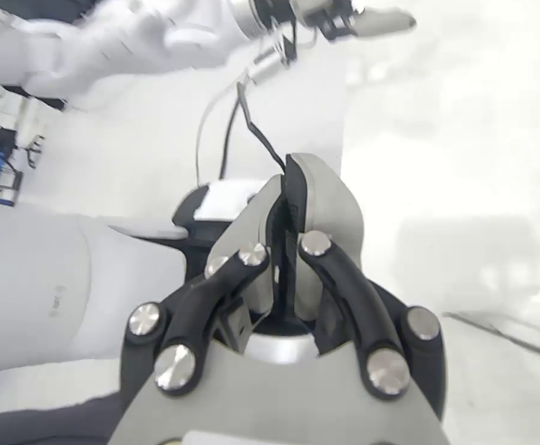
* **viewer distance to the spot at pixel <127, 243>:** 48.6 centimetres
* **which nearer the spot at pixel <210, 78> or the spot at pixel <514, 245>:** the spot at pixel <514, 245>
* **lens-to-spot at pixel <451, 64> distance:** 27.2 centimetres
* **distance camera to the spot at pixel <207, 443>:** 5.8 centimetres
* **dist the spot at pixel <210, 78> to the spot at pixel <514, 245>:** 193.1 centimetres
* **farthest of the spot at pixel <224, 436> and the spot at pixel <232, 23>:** the spot at pixel <232, 23>
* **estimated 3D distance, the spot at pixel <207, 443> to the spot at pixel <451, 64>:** 36.1 centimetres
